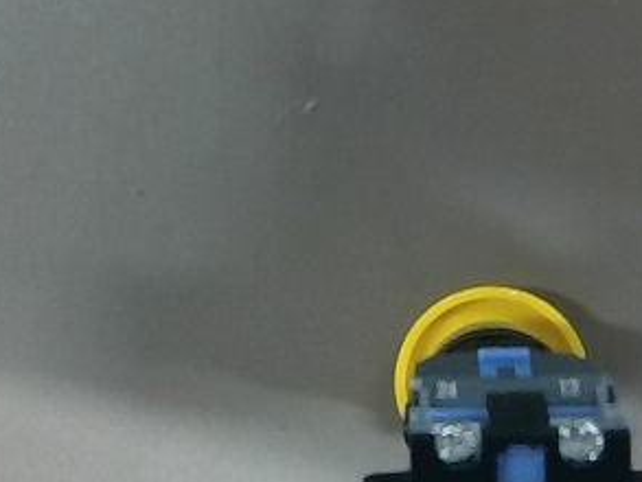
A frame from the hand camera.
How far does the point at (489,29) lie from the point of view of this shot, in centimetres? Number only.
19.9
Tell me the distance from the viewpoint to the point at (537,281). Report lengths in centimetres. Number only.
20.7
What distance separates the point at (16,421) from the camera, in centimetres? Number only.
22.3
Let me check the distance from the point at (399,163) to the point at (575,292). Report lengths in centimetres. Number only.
4.5
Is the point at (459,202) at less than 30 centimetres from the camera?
Yes.
